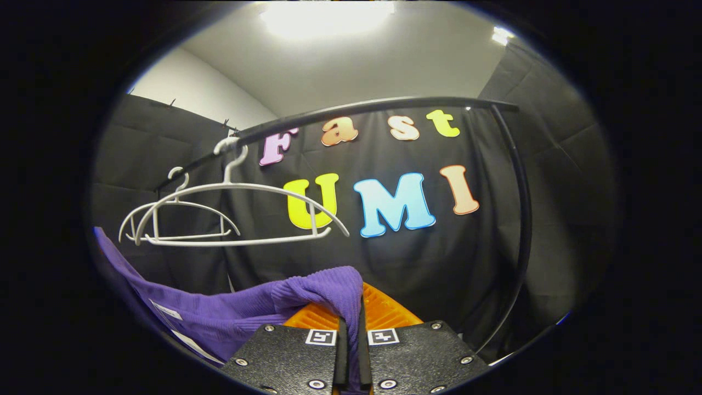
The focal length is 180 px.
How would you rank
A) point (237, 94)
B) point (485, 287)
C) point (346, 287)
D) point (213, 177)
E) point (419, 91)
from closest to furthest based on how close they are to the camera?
point (346, 287)
point (485, 287)
point (213, 177)
point (237, 94)
point (419, 91)

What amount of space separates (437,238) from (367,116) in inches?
36.09

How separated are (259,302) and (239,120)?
2.084 metres

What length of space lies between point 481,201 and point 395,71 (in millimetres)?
2119

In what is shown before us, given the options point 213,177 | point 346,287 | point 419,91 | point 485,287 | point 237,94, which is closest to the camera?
point 346,287

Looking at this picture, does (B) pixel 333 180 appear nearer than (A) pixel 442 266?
No

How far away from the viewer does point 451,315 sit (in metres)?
0.683

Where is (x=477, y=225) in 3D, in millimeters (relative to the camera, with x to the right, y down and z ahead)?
(645, 138, 730)

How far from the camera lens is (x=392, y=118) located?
97.6cm

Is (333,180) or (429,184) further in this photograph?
(333,180)

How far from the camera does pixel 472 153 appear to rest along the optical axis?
2.733 ft

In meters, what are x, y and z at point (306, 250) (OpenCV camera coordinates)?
(-0.225, 0.271, 0.808)

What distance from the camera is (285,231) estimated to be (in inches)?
34.70

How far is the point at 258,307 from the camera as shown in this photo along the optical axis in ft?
0.430

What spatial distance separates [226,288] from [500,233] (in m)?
1.548

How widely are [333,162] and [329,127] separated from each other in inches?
11.92

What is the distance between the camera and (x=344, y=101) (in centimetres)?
235.7

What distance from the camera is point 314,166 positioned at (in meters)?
0.977

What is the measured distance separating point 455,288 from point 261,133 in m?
1.022

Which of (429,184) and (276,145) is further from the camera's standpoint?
(276,145)

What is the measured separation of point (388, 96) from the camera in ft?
7.419

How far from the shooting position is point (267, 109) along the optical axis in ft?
6.864

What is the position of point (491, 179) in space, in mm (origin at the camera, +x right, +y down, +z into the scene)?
(734, -131, 713)
